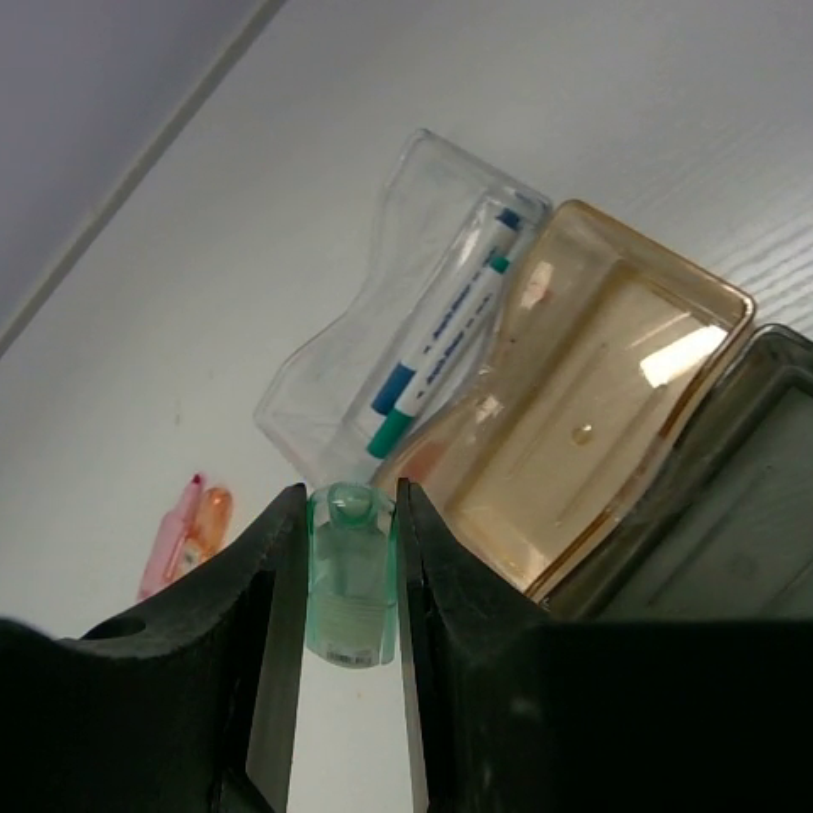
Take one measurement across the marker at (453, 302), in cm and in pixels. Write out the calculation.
Actual size: about 12.0 cm
Endpoints: (379, 414), (514, 211)
Apparent size = sqrt((514 - 379)^2 + (414 - 211)^2) = 244 px
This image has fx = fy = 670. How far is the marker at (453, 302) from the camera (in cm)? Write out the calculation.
Depth = focal length * actual size / apparent size = 670 * 12.0 / 244 = 33.0 cm
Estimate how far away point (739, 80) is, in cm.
27.4
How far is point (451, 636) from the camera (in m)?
0.068
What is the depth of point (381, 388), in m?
0.356
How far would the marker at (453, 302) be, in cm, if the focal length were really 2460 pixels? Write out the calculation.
Depth = focal length * actual size / apparent size = 2460 * 12.0 / 244 = 121.0 cm
